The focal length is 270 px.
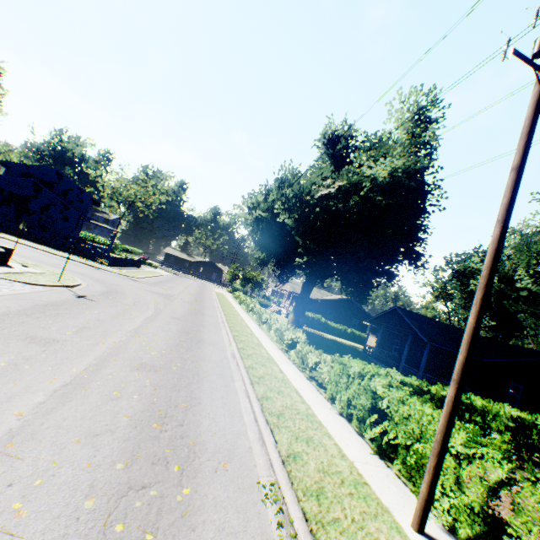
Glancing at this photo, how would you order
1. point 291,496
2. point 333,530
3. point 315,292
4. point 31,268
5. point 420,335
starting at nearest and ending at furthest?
1. point 333,530
2. point 291,496
3. point 31,268
4. point 420,335
5. point 315,292

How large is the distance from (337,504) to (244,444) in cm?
204

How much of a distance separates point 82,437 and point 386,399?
6954 mm

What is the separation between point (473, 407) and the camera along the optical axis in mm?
10945

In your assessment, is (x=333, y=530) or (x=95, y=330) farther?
(x=95, y=330)

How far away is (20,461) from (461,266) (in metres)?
39.8

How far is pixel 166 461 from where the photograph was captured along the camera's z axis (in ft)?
14.7

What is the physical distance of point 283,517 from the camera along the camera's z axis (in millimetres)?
4168

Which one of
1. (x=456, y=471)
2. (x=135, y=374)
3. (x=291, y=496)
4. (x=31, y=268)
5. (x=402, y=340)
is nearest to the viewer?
(x=291, y=496)

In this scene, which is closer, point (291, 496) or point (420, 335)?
point (291, 496)

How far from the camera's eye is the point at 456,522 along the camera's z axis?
538 centimetres

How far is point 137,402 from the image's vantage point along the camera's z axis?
232 inches

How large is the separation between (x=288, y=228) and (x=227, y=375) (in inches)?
879

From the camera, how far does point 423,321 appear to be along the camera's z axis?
23.9 m

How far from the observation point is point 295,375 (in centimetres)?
1186

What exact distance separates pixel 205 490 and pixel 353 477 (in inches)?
130

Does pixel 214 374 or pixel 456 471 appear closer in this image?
pixel 456 471

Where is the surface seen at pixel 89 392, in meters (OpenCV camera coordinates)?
(-3.76, 2.55, 5.61)

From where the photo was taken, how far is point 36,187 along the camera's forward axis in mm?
31859

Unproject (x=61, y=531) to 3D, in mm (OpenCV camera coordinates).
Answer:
(-2269, 2847, 2934)

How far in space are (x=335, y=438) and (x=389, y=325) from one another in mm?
21878

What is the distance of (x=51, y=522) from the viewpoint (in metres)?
2.99

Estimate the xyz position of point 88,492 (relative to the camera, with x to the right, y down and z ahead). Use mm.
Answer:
(-2344, 2866, 3480)
